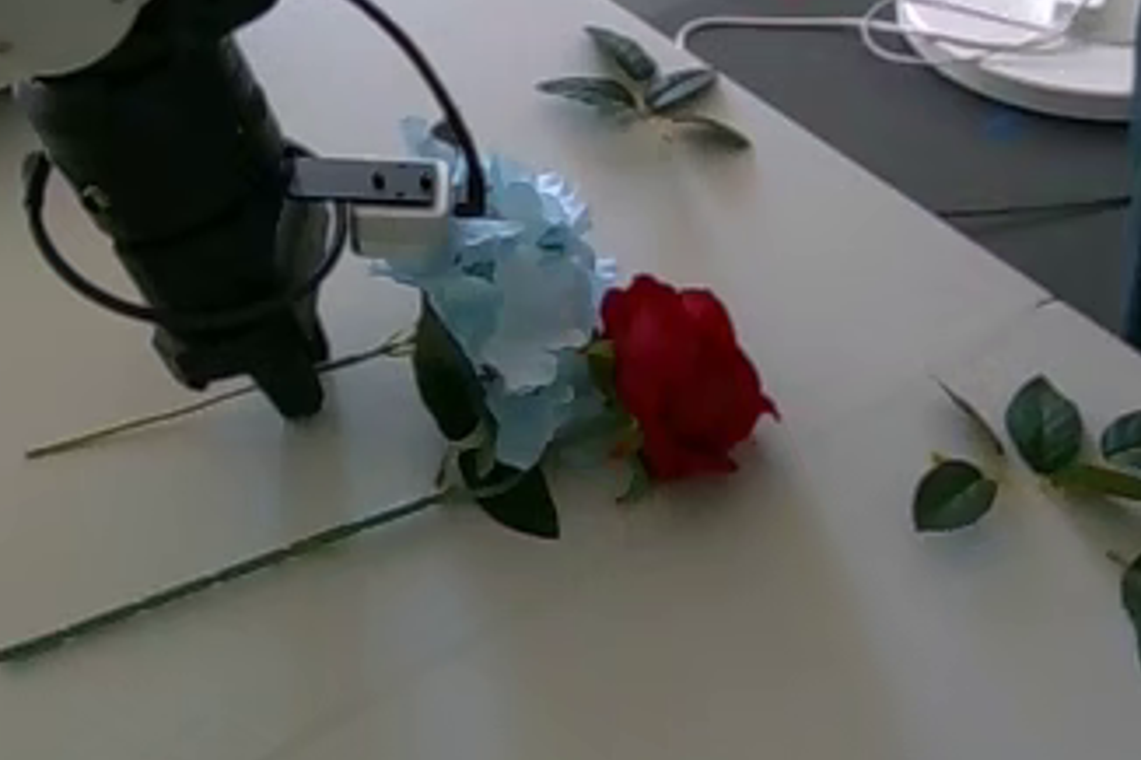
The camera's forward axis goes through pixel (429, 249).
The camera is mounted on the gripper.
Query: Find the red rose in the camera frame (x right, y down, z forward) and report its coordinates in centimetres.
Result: (10.7, 5.8, 56.8)
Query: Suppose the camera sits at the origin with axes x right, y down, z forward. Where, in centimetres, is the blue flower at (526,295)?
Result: (4.0, 1.9, 57.0)
